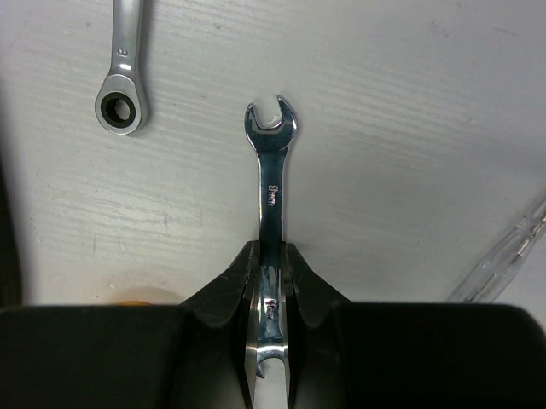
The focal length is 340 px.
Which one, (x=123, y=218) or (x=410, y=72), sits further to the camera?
(x=123, y=218)

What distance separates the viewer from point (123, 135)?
0.439ft

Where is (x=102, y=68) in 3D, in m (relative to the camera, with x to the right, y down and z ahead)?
(-0.063, -0.051, 0.126)

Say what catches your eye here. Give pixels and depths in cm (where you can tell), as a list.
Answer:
- table (409, 128): 13.0 cm
- thin open-ended wrench (269, 163): 13.4 cm
- ring-ended wrench (124, 81)

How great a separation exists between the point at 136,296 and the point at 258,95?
0.356 ft

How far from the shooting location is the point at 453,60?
12.1 centimetres

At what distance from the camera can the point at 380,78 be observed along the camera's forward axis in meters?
0.124

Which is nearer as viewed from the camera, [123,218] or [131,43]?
[131,43]

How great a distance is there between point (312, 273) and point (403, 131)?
69mm

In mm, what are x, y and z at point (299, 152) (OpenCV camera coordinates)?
(12, -20, 134)

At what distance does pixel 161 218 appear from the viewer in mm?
145

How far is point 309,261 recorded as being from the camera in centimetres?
15.0

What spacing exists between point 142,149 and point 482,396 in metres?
0.134

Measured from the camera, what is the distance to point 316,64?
123mm

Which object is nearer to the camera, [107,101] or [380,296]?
[107,101]

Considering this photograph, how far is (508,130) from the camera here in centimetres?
12.9

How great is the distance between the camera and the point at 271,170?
0.135m

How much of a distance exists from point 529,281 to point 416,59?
4.42 inches
